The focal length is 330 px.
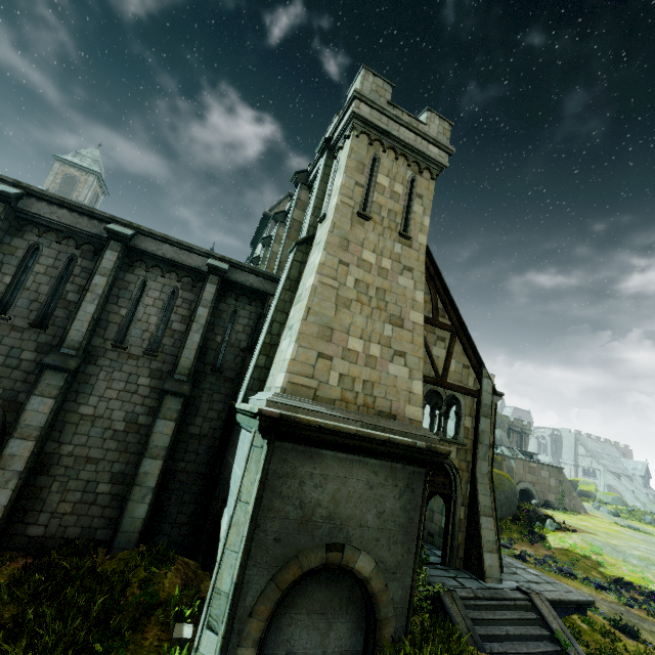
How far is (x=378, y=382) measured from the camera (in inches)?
360

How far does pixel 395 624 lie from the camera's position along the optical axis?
7609mm

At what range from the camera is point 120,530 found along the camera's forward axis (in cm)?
907

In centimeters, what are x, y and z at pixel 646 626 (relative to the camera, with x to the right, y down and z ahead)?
(1312, 1232, 1348)

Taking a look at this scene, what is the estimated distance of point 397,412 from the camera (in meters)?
9.15

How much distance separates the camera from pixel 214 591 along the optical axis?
6469 mm

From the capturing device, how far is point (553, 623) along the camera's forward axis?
1026 centimetres

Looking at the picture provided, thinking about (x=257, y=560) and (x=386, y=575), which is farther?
(x=386, y=575)

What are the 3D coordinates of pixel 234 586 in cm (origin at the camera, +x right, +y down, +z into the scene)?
(-179, 501, 633)

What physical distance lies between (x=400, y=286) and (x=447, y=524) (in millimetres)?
9208

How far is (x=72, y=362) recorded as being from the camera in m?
9.66

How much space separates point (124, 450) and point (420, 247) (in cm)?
1158

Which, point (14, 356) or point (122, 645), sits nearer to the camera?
point (122, 645)

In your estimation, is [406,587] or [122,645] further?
[406,587]

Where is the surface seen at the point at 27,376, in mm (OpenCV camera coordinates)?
(-8921, 1444, 9727)

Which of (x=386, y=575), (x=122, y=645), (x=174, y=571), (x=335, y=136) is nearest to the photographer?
(x=122, y=645)

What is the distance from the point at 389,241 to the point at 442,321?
490cm

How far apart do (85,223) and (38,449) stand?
7096 mm

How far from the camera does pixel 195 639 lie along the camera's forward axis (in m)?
6.29

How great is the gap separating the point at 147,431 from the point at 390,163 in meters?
12.1

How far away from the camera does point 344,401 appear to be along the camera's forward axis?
8.57 metres

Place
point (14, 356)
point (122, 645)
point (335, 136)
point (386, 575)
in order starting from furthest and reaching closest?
point (335, 136) > point (14, 356) > point (386, 575) > point (122, 645)

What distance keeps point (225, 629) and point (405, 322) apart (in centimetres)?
824
